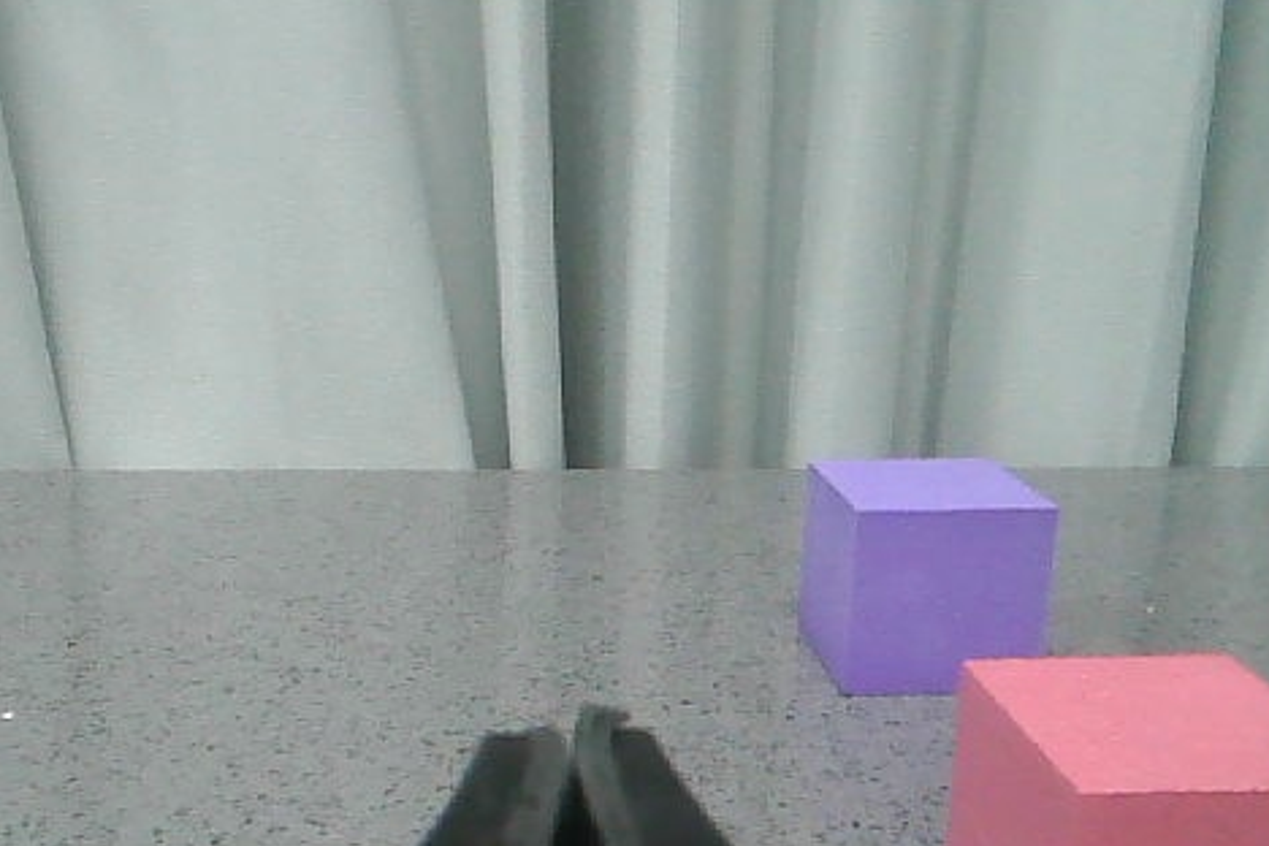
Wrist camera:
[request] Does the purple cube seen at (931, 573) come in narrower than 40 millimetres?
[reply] No
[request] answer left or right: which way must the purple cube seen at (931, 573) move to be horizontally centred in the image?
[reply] left
